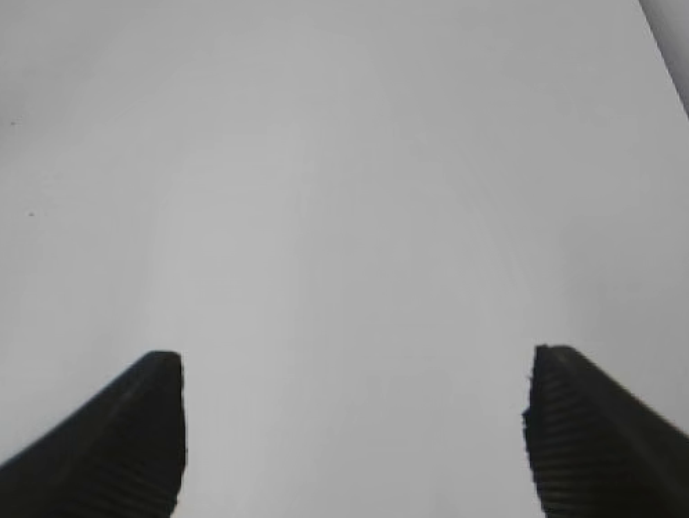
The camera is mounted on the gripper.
d(the surface at (264, 387), the surface at (270, 308)) - 2.0 inches
3D distance between the surface at (294, 237) and the surface at (469, 510) - 7.5 inches
estimated depth of the surface at (270, 308) - 15.8 inches
the surface at (24, 351) distance from lens - 14.6 inches
the surface at (469, 510) depth value - 13.6 inches
